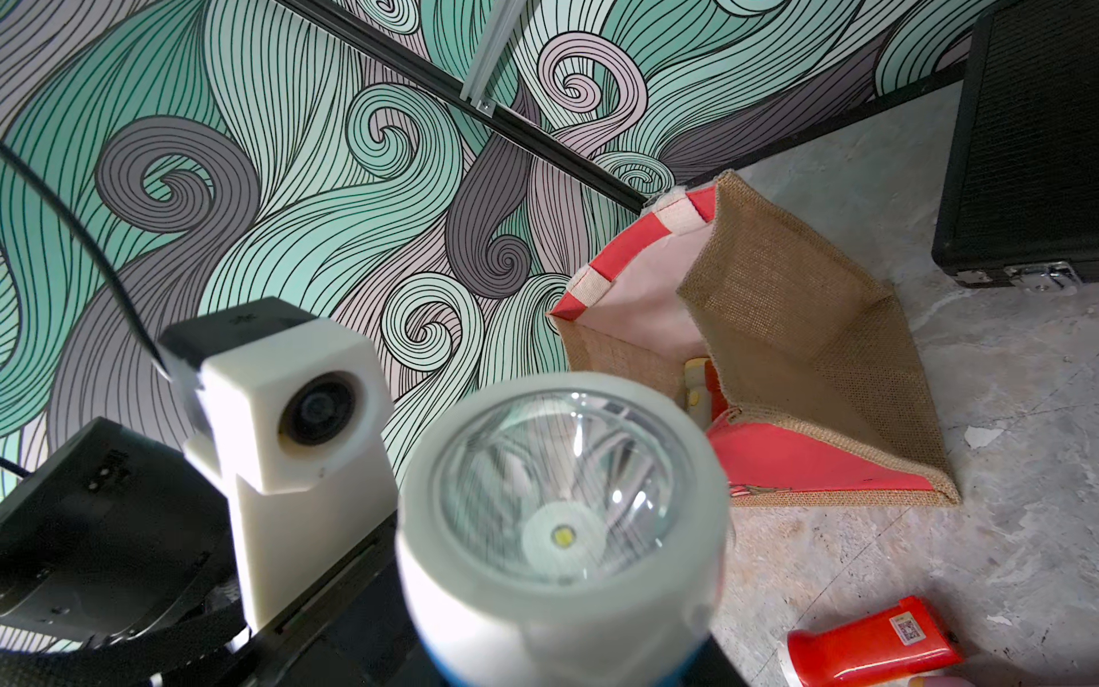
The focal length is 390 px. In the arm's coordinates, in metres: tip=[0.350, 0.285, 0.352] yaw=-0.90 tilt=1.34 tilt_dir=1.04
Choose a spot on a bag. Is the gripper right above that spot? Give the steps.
Bag: at (826, 430)
Where the gripper would land: (1030, 632)
Error right in the image ≈ -0.003 m
Error up in the image ≈ 0.086 m
Image right, in the arm's axes = (cos(yaw), sin(yaw)) = (cos(-0.90), sin(-0.90)) = (0.622, -0.783)
Image up, in the arm's axes = (-sin(yaw), cos(yaw)) = (0.783, 0.622)
Move = error right × image right + error up × image up = -0.003 × (0.622, -0.783) + 0.086 × (0.783, 0.622) = (0.065, 0.056) m
New position = tip + move = (0.350, 0.285) + (0.065, 0.056) = (0.415, 0.341) m
Length of the move = √(0.065² + 0.056²) = 0.086 m
Lined up (within 0.02 m)? 0.086 ≥ 0.02, so no
